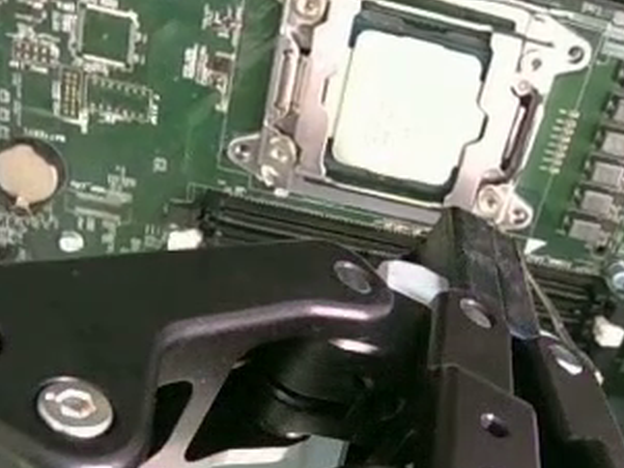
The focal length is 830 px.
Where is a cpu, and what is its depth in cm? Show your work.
Pixel: (407, 110)
Edge pixels: (344, 91), (479, 130)
Size in the image = sqrt((479 - 344)**2 + (130 - 91)**2) = 141 px
Physical size ~ 4.3 cm
Distance from the camera = focal length * physical size / size in the image = 830 * 4.3 / 141 = 25.3 cm
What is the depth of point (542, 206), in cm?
27.7
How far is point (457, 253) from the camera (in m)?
0.145
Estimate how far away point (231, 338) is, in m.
0.093
